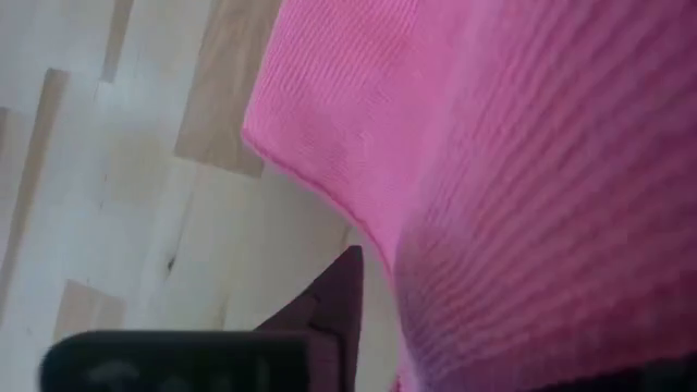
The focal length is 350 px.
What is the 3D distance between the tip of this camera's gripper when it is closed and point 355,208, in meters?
0.032

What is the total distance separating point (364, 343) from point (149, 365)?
115mm

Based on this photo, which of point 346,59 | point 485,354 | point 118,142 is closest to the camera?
point 485,354

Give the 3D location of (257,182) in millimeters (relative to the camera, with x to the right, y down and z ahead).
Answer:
(-40, -7, 153)

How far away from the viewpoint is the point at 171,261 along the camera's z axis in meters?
0.162

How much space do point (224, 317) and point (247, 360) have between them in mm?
132

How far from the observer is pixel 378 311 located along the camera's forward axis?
0.460 feet

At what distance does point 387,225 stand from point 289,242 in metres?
0.045

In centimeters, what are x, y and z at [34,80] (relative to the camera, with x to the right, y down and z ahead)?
(-16.5, -6.2, 18.4)

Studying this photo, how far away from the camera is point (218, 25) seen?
160 mm

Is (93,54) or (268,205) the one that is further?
(93,54)

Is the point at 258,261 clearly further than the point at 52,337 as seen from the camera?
No

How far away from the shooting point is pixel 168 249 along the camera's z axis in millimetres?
163

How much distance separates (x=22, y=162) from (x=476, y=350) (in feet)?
0.767

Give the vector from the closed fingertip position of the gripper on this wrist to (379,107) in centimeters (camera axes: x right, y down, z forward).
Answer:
(0.0, -5.1, 1.5)

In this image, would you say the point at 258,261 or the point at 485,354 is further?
the point at 258,261

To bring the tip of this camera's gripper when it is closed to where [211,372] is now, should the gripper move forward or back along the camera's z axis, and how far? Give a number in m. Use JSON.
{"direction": "back", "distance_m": 0.073}

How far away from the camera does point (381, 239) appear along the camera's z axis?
131 mm

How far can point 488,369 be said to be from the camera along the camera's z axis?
0.060 metres

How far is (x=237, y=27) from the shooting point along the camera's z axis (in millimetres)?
158

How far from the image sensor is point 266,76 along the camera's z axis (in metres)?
0.134

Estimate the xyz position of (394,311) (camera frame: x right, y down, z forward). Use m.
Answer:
(0.018, 0.045, 0.139)

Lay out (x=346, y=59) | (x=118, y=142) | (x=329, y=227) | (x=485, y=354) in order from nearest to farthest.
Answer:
(x=485, y=354) → (x=346, y=59) → (x=329, y=227) → (x=118, y=142)

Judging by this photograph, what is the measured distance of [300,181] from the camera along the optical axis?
14.6cm

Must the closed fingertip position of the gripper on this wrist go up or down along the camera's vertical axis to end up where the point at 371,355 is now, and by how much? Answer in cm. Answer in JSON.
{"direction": "down", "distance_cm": 4.4}

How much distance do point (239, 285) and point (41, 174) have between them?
0.125 meters

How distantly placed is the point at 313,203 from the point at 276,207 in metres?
0.017
